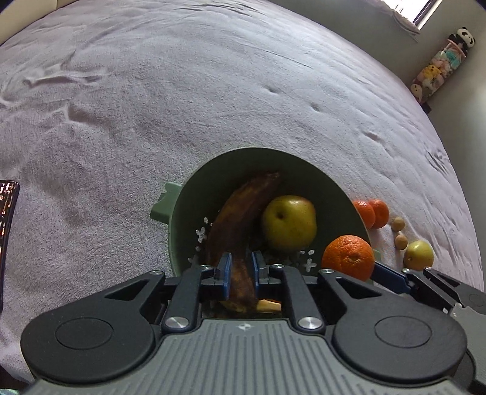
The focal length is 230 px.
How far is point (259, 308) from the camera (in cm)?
17.7
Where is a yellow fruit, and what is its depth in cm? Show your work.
Position in the image: (289, 224)
Edges: (286, 195), (292, 251)
Span in the image = sqrt((292 - 286)**2 + (251 - 195)**2) = 56 px
Real span ~ 5.7 cm
Depth = focal length * real span / span in the image = 230 * 5.7 / 56 = 23.4 cm
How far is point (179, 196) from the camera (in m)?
0.158
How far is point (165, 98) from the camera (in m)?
0.306
